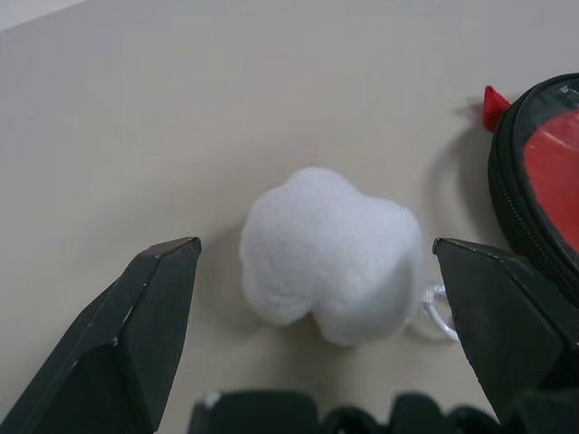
Set the gripper width for the pompom: how wide is it? 2.3 inches
